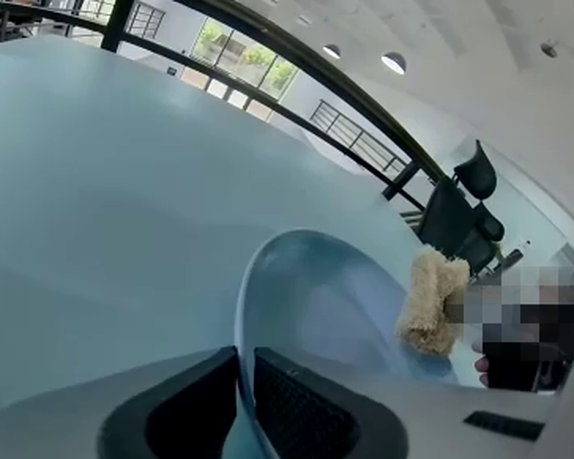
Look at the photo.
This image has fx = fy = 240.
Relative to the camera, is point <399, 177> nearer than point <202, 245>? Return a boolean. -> False
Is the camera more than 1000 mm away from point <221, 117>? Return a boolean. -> False
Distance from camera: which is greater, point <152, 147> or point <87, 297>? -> Point <152, 147>
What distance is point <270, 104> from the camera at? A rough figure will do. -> 857 mm
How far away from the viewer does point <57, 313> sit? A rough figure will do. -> 73 mm
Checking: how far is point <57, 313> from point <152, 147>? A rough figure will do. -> 192 mm
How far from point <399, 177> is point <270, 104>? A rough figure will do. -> 778 mm
